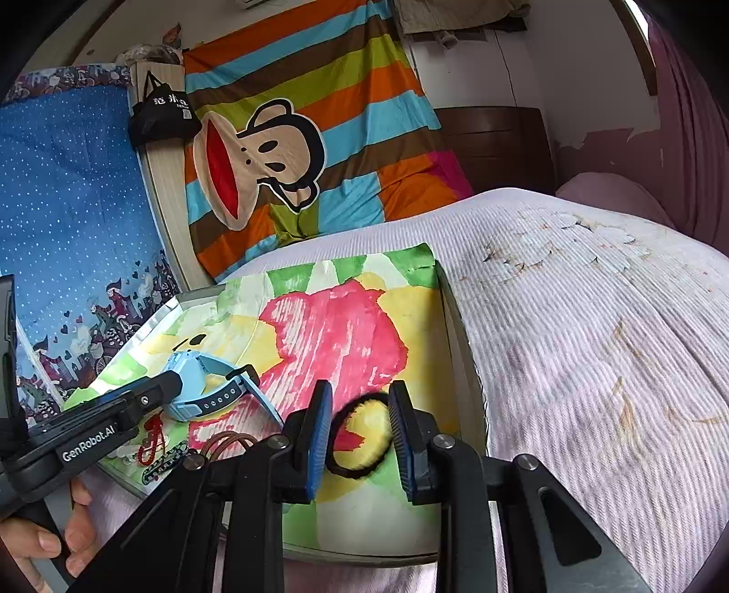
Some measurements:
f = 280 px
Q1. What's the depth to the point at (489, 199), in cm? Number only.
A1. 33.8

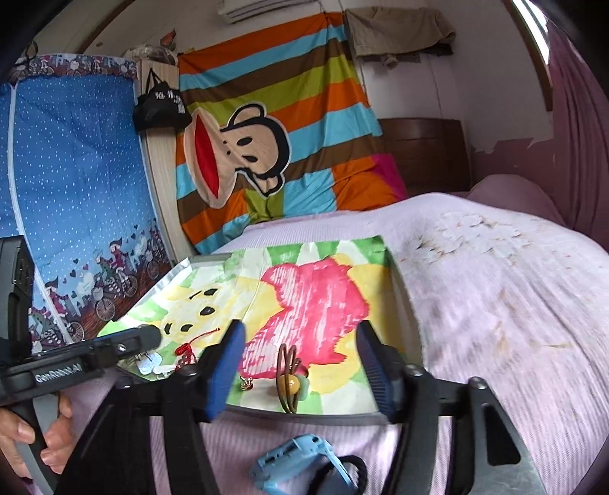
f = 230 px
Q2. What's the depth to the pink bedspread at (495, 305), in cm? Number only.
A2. 17.7

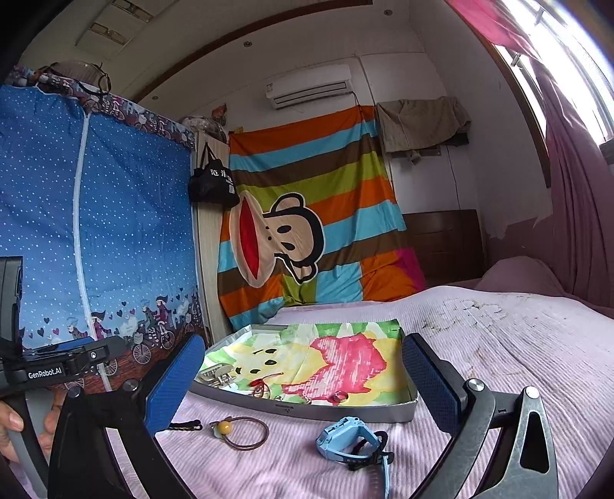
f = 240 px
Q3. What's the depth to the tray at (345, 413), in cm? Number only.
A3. 23.6

